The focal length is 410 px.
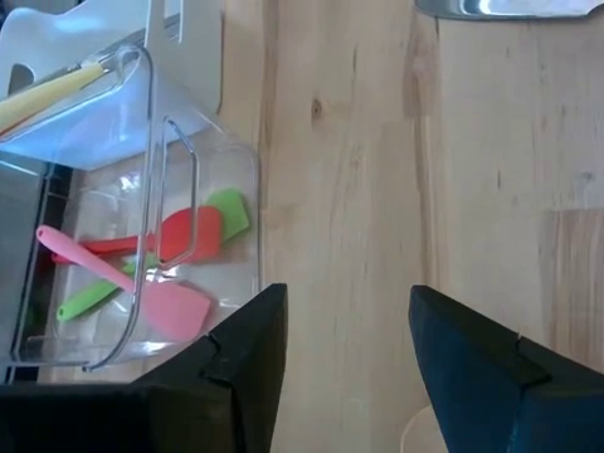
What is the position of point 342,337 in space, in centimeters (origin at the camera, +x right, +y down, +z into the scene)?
(2.4, 6.5, 23.6)

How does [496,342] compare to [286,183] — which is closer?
[496,342]

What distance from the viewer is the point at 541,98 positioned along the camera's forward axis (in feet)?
0.690

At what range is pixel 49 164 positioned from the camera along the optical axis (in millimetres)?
399

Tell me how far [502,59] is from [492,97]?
0.91 inches

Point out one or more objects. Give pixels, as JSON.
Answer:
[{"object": "clear bin", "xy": [96, 252]}]

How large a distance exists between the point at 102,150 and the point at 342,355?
0.869 feet

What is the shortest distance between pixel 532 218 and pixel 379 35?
0.507 feet

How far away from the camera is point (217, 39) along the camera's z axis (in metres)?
0.338

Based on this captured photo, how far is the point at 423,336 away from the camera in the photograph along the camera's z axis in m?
0.095

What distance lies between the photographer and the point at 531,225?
0.200m

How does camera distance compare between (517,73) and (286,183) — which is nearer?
(517,73)

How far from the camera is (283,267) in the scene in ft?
0.876

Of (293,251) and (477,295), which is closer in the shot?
(477,295)

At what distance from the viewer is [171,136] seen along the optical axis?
331 mm

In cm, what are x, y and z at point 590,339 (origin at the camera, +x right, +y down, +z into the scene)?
(13.0, 5.1, 17.8)

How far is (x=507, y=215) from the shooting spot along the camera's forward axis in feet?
0.678

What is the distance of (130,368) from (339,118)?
0.799ft
